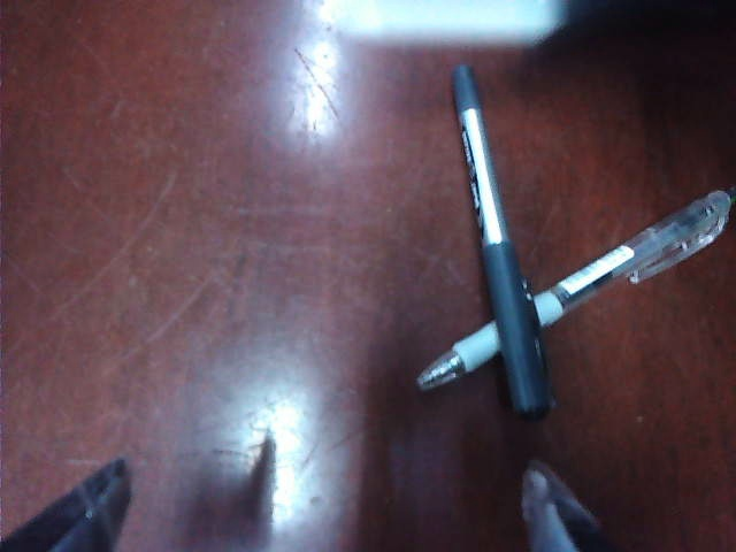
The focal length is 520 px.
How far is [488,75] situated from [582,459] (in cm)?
15.2

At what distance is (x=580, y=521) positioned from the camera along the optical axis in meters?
0.08

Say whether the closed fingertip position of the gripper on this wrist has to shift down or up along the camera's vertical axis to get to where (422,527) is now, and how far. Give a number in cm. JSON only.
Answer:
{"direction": "down", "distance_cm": 4.4}

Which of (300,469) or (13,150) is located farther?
(13,150)

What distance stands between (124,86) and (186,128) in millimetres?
33

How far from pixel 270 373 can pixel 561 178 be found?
5.21 inches

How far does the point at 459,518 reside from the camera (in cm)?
17.2

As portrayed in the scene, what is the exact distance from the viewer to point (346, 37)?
22.1cm

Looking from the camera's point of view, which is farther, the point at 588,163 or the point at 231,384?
the point at 588,163

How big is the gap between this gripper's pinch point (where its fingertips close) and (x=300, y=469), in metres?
0.09

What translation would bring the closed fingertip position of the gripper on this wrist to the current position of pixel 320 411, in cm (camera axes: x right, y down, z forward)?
(-1.1, 0.9, 8.6)

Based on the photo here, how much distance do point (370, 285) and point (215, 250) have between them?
0.197ft

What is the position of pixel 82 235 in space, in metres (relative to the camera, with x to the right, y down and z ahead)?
(-0.112, -0.016, 0.199)

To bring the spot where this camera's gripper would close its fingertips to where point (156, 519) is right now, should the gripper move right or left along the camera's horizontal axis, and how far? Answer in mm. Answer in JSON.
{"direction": "left", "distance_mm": 63}

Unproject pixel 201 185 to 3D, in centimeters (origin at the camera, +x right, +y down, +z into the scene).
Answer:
(-6.8, -3.6, 20.4)

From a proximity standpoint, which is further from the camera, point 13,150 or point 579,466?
point 13,150

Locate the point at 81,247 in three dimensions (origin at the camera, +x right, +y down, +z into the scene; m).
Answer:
(-0.111, -0.011, 0.197)

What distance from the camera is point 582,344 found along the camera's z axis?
187mm

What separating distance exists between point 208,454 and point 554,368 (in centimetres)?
12.3

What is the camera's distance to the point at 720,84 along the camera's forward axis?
0.703 feet

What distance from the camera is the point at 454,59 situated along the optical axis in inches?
8.57

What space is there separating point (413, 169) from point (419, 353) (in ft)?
0.24

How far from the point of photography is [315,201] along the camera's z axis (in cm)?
20.2

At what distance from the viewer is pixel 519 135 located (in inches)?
8.21

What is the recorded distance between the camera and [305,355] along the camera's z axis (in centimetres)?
18.6
